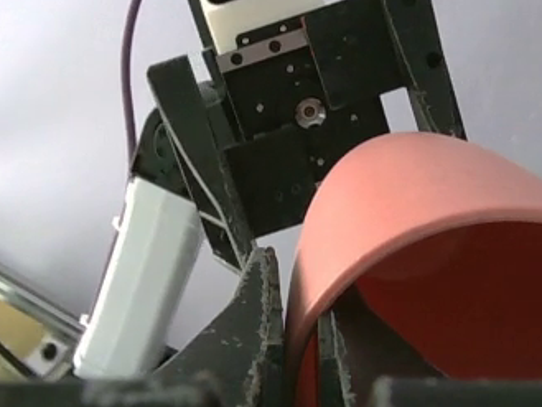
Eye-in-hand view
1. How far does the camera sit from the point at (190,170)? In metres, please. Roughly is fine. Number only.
0.32
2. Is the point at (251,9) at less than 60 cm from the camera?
yes
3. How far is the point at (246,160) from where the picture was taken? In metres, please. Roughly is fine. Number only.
0.33
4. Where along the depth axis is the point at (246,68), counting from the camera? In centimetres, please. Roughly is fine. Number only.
33
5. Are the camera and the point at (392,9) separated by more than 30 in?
no
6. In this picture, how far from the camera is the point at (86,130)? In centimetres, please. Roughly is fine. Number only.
84
